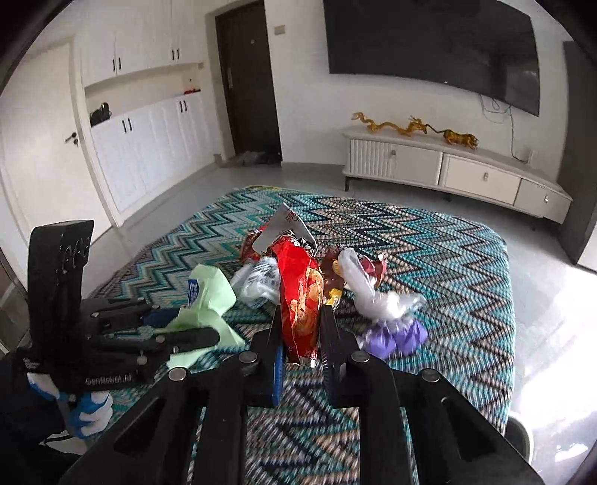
Question: So which is further, the surface at x=455, y=343 or the surface at x=136, y=130?
Answer: The surface at x=136, y=130

Question: Estimate how far the surface at x=186, y=209 lies from the surface at x=225, y=444 in the physical scene. Give it in cm. Round it. Don't use digits.
Answer: One hundred ninety centimetres

Question: How far back from the lens is the surface at x=319, y=171 in cm? Round it. Don't use digits.
Answer: One hundred seventy-three centimetres

Question: Is the surface at x=318, y=77 or the surface at x=186, y=209 the nearer one?
Answer: The surface at x=318, y=77

Question: Let me know whether the surface at x=225, y=444 is farther from the camera than 2 centimetres. (yes/no)
Answer: Yes

Question: Could you estimate how far the surface at x=412, y=306 is from the camera in cm? Round it. Don't use digits.
Answer: Twenty-one centimetres

